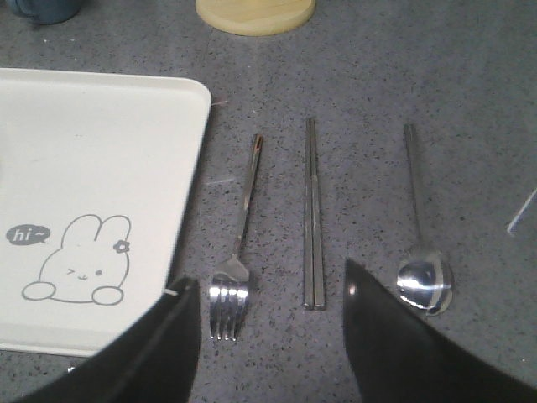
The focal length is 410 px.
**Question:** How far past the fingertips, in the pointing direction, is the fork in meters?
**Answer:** 0.130 metres

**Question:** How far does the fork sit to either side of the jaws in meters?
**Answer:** left 0.028 metres

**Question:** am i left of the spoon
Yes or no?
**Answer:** yes

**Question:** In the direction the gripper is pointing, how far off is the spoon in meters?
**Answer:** 0.151 metres

